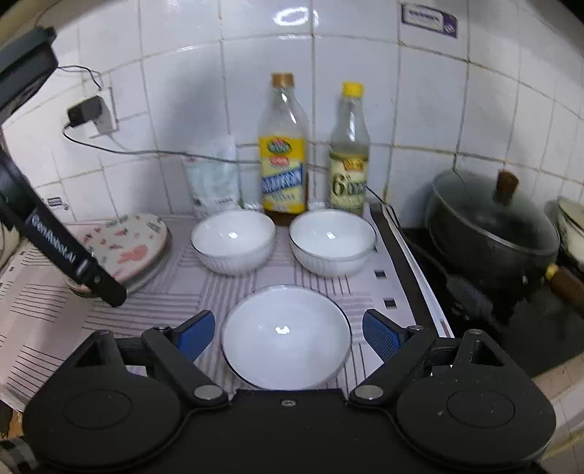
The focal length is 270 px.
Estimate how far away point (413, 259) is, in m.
0.396
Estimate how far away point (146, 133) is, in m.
0.431
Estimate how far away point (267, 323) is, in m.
0.277
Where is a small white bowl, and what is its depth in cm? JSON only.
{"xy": [232, 242], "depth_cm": 40.6}
